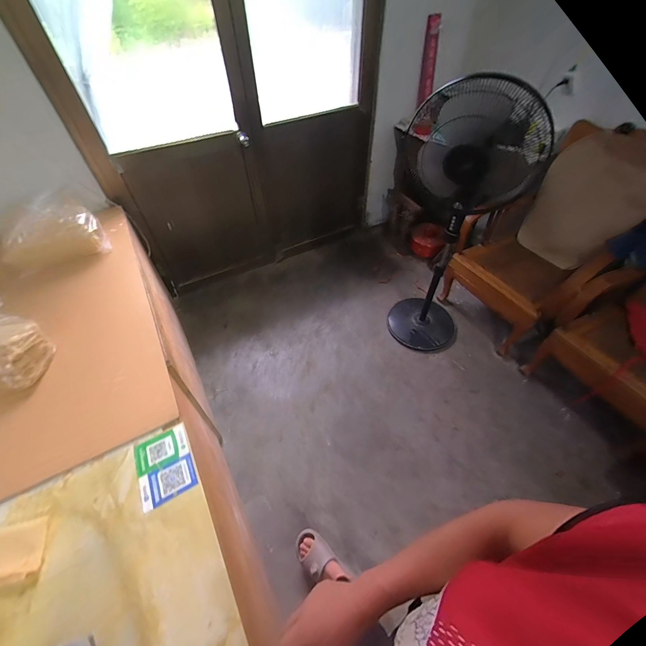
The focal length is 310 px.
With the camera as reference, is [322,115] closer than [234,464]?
No

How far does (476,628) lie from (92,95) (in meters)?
1.905

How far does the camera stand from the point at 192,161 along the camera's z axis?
1658 mm

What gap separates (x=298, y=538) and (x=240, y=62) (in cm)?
203.8

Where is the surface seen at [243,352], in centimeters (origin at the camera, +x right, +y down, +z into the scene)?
(-45.6, 17.2, 175.6)

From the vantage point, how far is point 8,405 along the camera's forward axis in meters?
0.803

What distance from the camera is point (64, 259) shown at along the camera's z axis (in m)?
1.168

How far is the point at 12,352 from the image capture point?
0.807 metres

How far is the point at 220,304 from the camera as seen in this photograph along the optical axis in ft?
6.711

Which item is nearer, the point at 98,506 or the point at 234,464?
the point at 98,506

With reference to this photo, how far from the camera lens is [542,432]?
1400mm

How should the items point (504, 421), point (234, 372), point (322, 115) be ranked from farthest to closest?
point (322, 115) > point (234, 372) > point (504, 421)

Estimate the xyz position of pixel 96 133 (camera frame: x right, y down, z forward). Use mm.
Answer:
(-982, -821, 1321)

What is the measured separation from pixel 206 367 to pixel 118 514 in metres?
1.045

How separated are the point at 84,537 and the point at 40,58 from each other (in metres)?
1.537

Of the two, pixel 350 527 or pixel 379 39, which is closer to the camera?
pixel 350 527

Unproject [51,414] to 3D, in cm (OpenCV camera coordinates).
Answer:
(-72.7, 24.3, 81.5)

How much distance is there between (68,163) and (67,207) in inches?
8.85

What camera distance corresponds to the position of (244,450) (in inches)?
54.00

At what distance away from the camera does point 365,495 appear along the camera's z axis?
4.194 feet

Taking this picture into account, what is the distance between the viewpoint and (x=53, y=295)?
3.880 feet

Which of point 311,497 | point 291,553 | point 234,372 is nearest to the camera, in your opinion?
point 291,553

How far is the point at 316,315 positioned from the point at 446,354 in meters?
0.787
